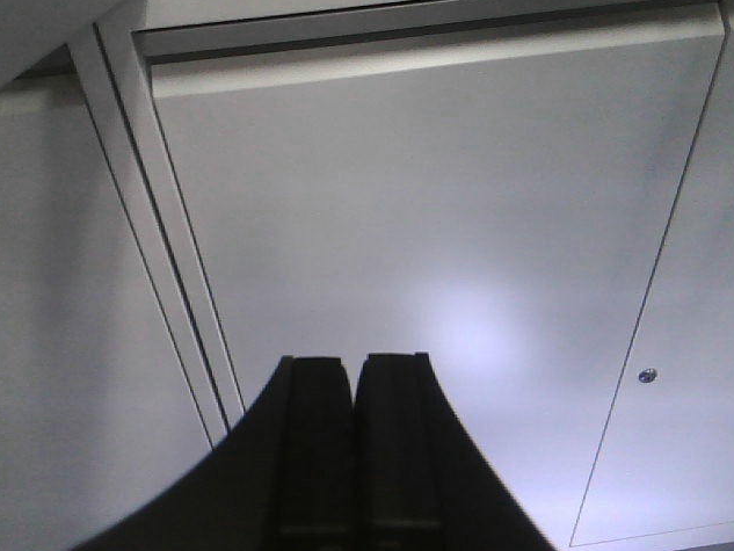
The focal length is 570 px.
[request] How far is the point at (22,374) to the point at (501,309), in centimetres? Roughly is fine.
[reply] 48 cm.
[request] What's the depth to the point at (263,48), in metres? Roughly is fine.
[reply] 0.40 m.
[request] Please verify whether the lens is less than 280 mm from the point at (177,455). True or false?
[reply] False.
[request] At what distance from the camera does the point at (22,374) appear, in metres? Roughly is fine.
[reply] 0.56 m.
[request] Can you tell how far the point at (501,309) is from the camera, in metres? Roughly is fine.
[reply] 0.58 m.
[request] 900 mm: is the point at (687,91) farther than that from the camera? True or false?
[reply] False.
